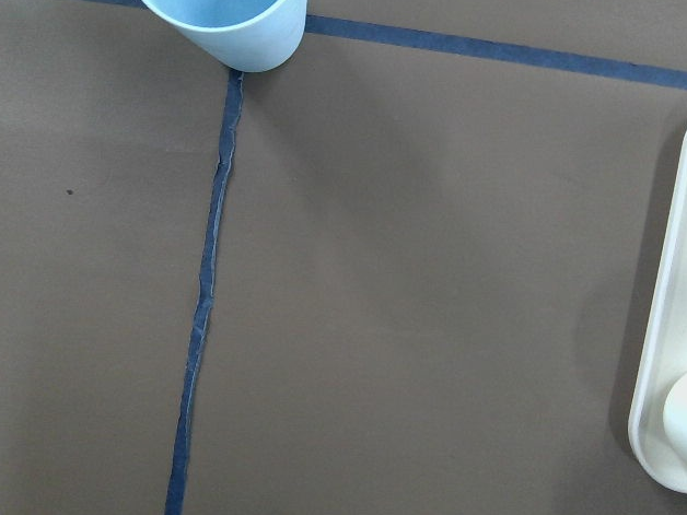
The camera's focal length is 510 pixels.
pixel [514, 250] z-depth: 28.6 centimeters
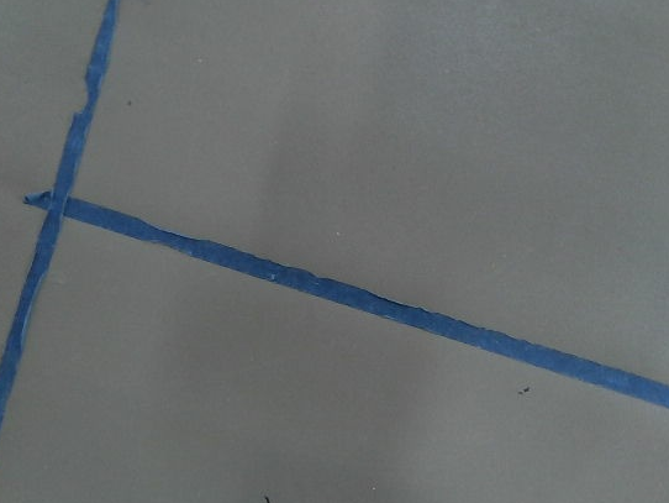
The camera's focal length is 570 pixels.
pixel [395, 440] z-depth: 26.9 centimeters
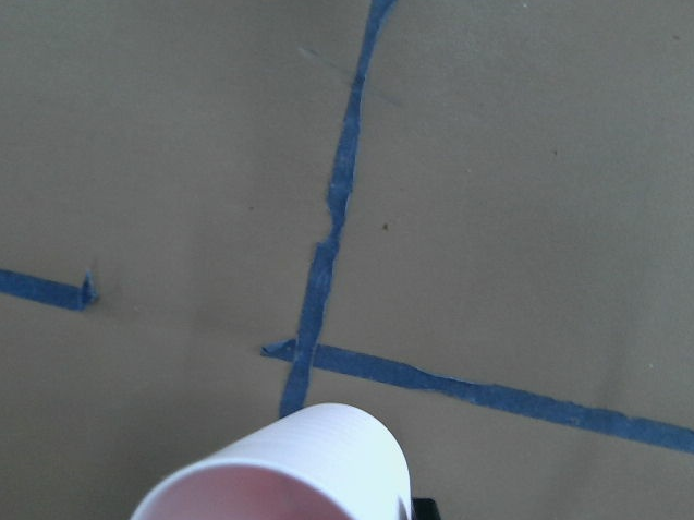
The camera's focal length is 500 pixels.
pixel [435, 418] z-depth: 20.6 centimeters
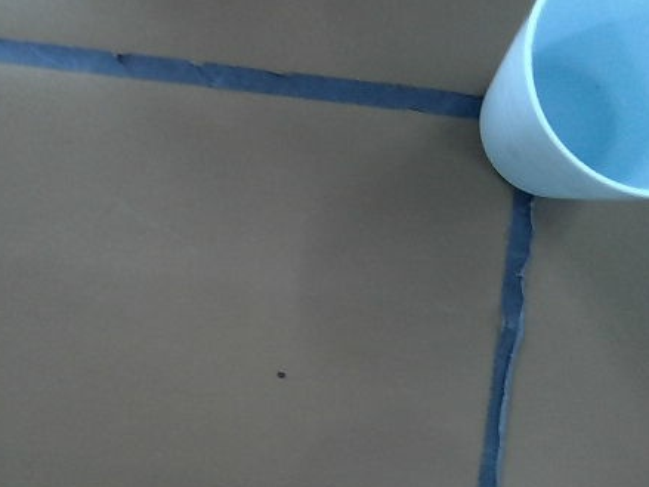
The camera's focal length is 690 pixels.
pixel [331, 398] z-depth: 26.1 centimeters
